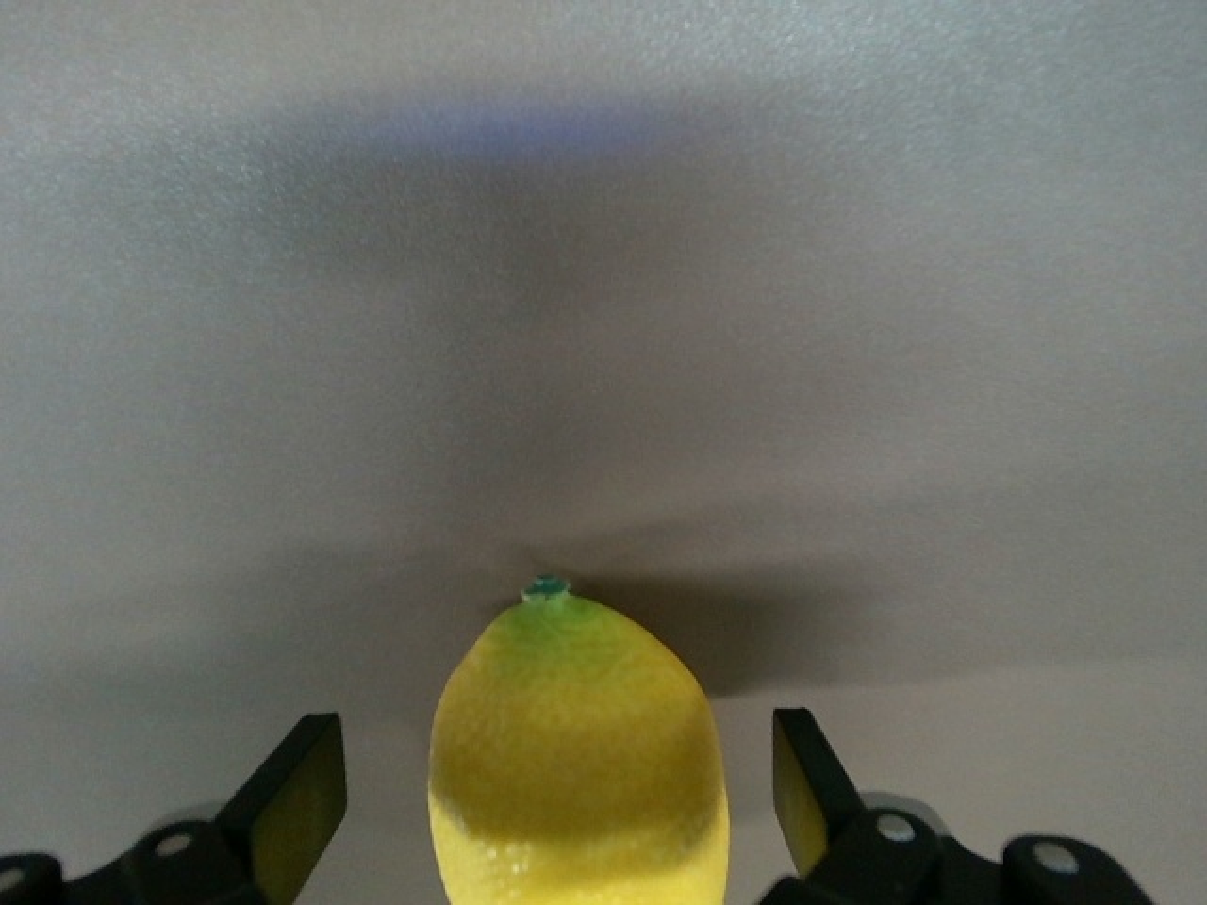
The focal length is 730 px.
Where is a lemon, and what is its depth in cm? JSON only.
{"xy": [576, 781], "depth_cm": 12.5}
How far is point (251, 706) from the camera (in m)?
0.188
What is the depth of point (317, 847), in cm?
13.5
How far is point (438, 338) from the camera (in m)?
0.141
